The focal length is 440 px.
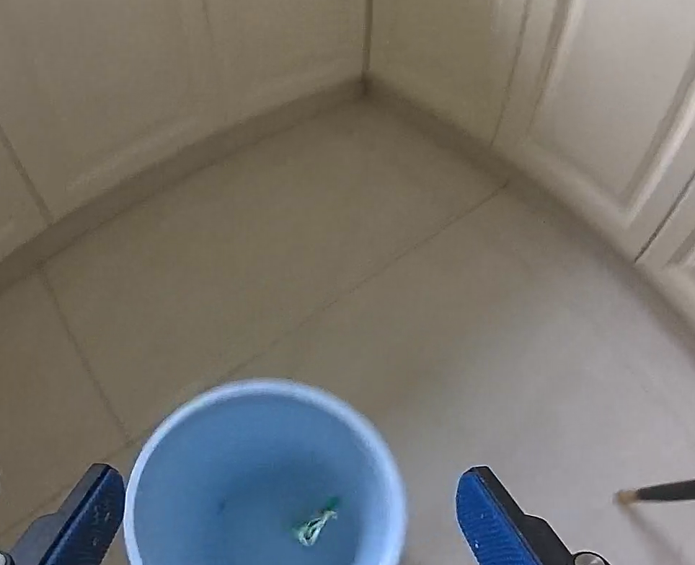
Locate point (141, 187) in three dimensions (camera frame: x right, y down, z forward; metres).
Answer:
(-0.393, -0.196, 0.795)

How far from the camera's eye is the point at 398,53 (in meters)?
0.992

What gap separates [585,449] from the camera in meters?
0.549

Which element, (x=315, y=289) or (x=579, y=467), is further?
(x=315, y=289)

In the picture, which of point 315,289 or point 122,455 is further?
point 315,289

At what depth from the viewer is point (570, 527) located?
0.481 metres

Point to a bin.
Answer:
[262, 519]

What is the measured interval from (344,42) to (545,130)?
49.3 cm

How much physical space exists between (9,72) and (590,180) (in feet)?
3.429

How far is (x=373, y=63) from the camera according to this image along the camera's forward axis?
1.066 m

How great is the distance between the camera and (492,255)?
753mm

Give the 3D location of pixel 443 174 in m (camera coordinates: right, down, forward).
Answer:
(0.197, -0.220, 0.877)

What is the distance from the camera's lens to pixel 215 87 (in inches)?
31.86

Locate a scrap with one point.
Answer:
[316,524]

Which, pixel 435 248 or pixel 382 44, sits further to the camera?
pixel 382 44

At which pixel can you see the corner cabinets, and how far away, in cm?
[76,30], 54.1 cm

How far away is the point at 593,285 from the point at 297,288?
0.535m

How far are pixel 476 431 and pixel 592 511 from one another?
21.5cm

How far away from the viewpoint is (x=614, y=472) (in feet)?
1.740

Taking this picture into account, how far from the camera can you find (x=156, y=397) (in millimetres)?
552

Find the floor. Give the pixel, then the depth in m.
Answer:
(292, 261), 0.710 m
